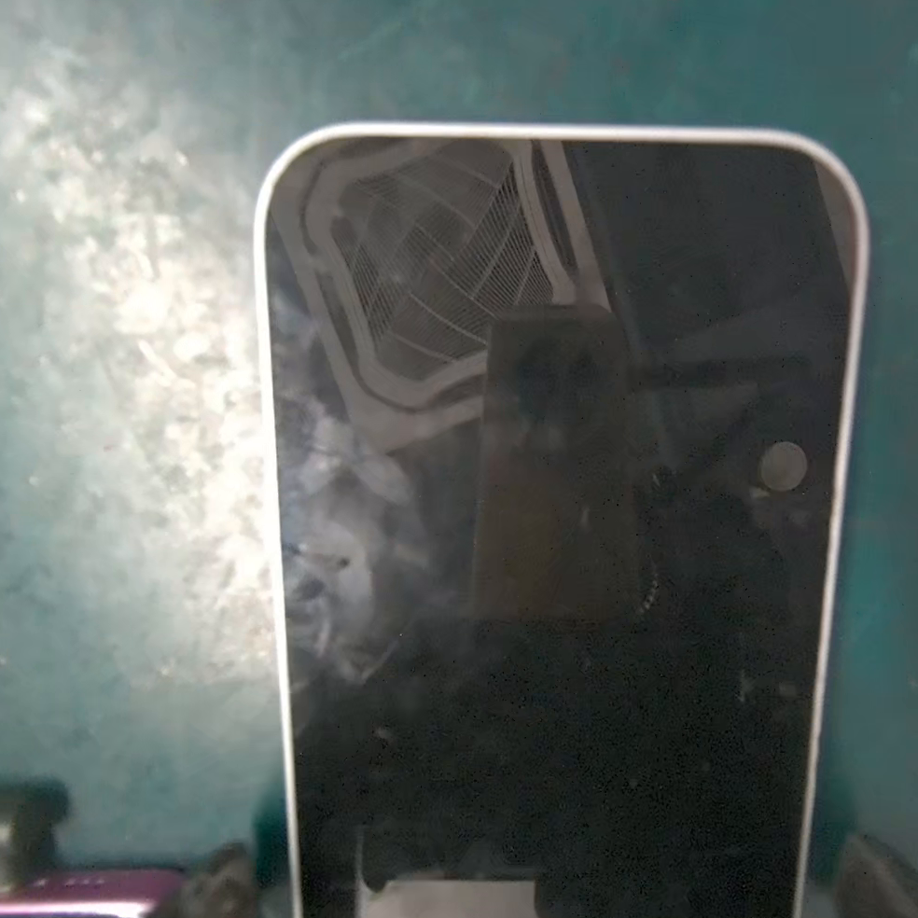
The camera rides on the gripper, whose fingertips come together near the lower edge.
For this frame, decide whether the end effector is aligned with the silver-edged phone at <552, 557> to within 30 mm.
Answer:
Nope.
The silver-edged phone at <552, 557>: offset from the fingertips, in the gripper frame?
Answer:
Right: 2 mm, then up: 45 mm, then forward: 14 mm.
